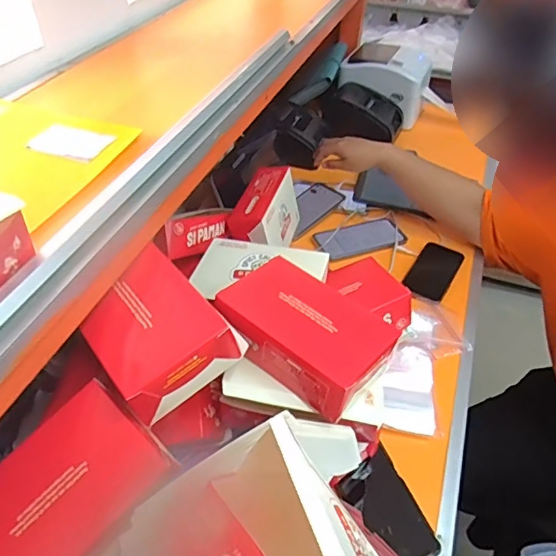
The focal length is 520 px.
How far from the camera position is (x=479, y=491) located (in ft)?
3.764

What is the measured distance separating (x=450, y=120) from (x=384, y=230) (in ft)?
1.555

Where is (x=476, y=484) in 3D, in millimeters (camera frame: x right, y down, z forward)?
(443, 460, 1151)

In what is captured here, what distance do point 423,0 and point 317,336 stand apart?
1762 millimetres

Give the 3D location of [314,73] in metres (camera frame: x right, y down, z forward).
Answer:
(0.086, -0.486, 1.223)

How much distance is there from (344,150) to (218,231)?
305mm

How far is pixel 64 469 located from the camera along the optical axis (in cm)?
44.9

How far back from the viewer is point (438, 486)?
629 millimetres

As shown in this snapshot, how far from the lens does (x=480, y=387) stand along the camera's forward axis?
1.151 meters

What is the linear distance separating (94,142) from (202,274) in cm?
22.0

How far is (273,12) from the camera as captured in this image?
1458mm

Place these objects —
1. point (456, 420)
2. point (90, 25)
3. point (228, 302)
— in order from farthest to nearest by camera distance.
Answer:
point (90, 25) → point (456, 420) → point (228, 302)

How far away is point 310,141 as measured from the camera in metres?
1.119

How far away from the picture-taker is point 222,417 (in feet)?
2.012

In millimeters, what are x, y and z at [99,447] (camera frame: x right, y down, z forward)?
(-158, 150, 455)

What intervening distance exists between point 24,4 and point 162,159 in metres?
0.365

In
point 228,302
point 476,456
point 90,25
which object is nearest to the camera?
point 228,302

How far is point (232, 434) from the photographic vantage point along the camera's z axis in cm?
61.7

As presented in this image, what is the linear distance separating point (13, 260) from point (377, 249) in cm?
67.0

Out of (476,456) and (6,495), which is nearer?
(6,495)

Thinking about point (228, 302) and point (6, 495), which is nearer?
point (6, 495)

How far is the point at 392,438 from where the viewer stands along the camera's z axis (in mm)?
664

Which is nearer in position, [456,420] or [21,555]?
[21,555]
